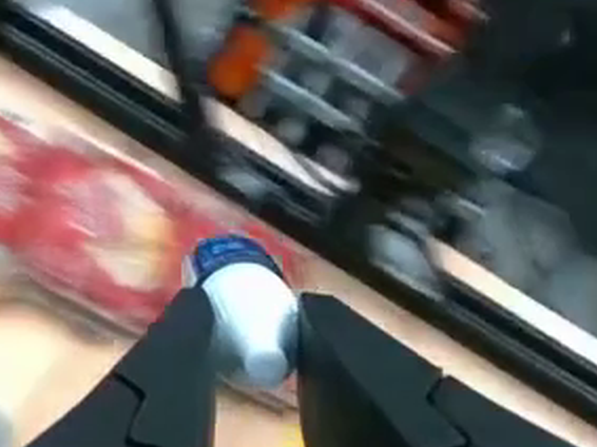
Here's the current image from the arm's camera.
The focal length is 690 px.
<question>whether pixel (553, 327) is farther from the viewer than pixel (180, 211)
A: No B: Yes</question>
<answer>B: Yes</answer>
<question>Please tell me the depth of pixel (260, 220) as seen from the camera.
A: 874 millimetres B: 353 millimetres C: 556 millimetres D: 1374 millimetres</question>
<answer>C: 556 millimetres</answer>
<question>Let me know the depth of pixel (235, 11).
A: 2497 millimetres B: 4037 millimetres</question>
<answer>A: 2497 millimetres</answer>
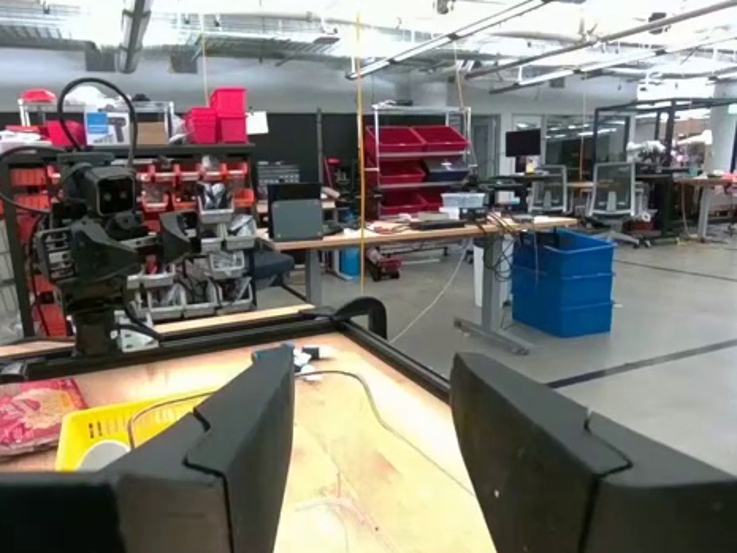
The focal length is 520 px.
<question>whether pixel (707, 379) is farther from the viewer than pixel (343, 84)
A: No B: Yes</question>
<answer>A: No</answer>
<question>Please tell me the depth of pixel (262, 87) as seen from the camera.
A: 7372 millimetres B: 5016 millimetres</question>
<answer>B: 5016 millimetres</answer>
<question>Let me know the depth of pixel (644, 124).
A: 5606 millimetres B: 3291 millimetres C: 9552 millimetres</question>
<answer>A: 5606 millimetres</answer>
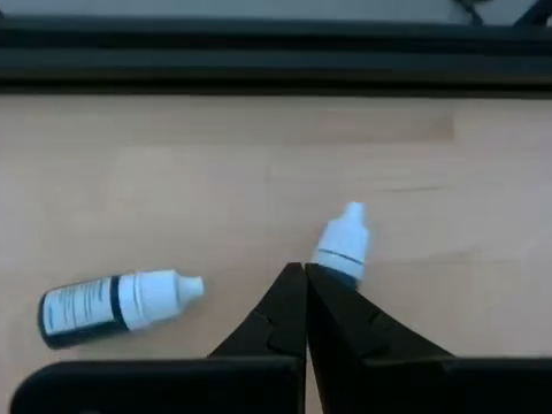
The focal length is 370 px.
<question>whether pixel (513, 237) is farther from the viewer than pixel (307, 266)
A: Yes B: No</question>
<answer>A: Yes</answer>
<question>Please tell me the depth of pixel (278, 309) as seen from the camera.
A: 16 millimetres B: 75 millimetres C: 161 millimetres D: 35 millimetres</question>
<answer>B: 75 millimetres</answer>
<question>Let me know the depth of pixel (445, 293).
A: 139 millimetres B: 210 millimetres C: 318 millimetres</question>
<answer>A: 139 millimetres</answer>
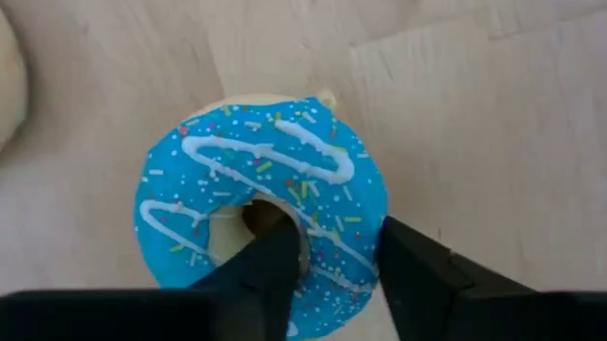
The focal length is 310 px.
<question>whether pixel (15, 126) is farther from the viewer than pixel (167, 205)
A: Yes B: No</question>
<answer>A: Yes</answer>
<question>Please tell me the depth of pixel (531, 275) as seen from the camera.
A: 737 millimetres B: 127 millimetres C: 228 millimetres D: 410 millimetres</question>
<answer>B: 127 millimetres</answer>
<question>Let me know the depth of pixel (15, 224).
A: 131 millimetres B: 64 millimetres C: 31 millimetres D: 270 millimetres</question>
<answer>A: 131 millimetres</answer>
